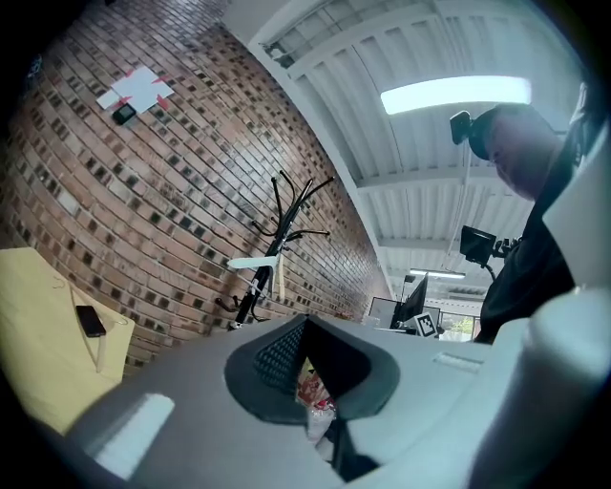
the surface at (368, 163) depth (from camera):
160 cm.
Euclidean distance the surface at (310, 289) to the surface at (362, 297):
141 cm.
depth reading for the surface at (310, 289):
116 cm.
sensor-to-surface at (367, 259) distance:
218 cm.
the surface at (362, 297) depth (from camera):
215 cm.
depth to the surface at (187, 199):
51 cm.
